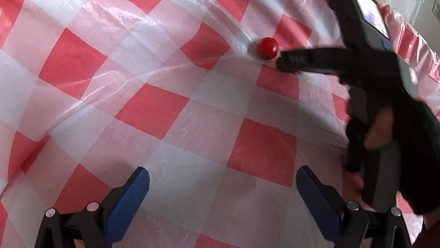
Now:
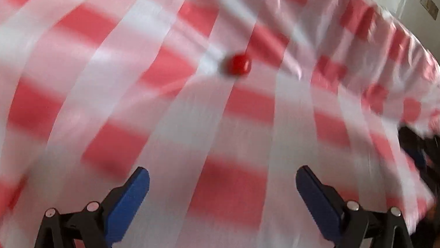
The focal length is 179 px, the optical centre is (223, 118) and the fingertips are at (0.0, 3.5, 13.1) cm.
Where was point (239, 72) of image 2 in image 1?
[267, 55]
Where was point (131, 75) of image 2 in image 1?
[172, 46]
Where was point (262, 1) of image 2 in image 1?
out of view
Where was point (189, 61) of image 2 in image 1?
[224, 40]
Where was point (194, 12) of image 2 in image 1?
out of view
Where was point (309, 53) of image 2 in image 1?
[329, 44]
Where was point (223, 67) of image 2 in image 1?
[253, 49]
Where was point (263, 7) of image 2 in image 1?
[290, 0]
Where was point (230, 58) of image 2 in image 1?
[260, 41]
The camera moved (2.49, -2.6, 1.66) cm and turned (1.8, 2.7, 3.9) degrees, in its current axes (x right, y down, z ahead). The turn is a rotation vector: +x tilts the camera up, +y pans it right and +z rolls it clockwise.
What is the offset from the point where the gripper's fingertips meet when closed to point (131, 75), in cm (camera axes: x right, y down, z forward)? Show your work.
Same point in image 1: (172, 46)
Lens distortion: too large to triangulate
Depth ≈ 16.2 cm
Right of the camera ≈ -9.4 cm
Down from the camera ≈ -4.4 cm
Offset = (right, down, depth) - fingertips = (-9.4, -4.4, 16.2) - (0.0, 3.5, 13.1) = (-9.4, -7.9, 3.1) cm
Is that point where the fingertips would close? no
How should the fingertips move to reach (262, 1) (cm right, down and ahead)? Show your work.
Same point in image 1: out of view, so can't triangulate
Depth ≈ 20.2 cm
Right of the camera ≈ 5.4 cm
Down from the camera ≈ -16.0 cm
Offset = (right, down, depth) - fingertips = (5.4, -16.0, 20.2) - (0.0, 3.5, 13.1) = (5.4, -19.5, 7.1) cm
Is that point where the fingertips would close? no
